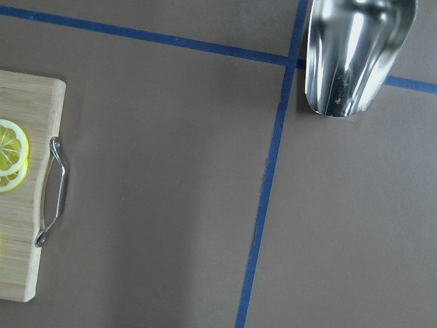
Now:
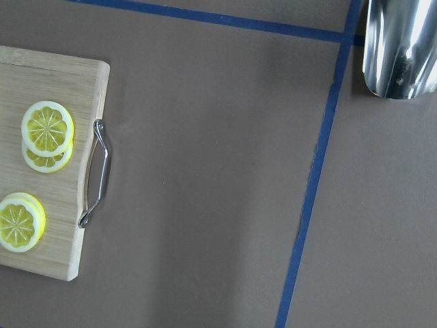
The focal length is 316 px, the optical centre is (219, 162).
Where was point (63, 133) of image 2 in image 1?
[17, 152]
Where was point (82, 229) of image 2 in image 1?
[39, 249]
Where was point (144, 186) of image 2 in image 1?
[103, 202]
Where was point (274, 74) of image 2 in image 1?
[227, 93]
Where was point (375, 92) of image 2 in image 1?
[316, 110]
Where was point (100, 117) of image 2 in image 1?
[56, 135]
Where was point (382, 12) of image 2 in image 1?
[320, 38]
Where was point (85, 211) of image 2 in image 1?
[41, 230]
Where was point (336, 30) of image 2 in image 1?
[281, 54]
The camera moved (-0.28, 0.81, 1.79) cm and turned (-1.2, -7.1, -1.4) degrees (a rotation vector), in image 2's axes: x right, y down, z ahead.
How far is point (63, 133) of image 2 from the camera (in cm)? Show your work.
Match in image 1: (17, 152)
Lens distortion: small
With the camera's turn undone = (17, 152) rotated by (1.2, 7.1, 1.4) degrees = (69, 142)
Parallax in y = 142 - 133 = 9 px, too small to triangulate
Depth by eye ≈ 32.8 cm
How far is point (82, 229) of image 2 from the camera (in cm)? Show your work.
Match in image 1: (39, 249)
Lens distortion: small
With the camera's turn undone = (39, 249) rotated by (1.2, 7.1, 1.4) degrees = (87, 233)
Parallax in x = 87 - 82 = 5 px, too small to triangulate
Depth by eye ≈ 34.4 cm
